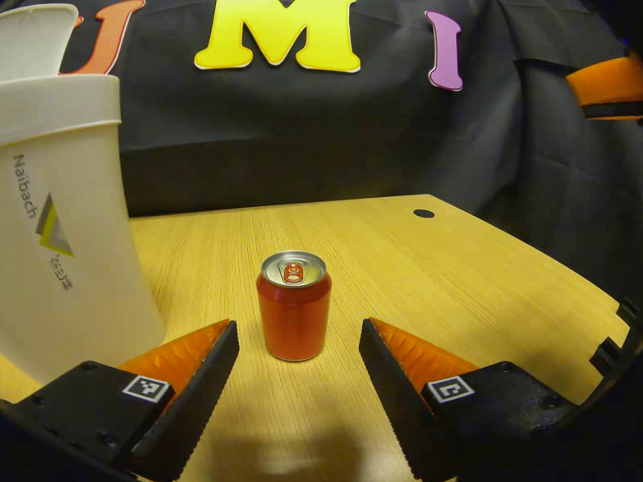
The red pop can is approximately 53 mm in width.
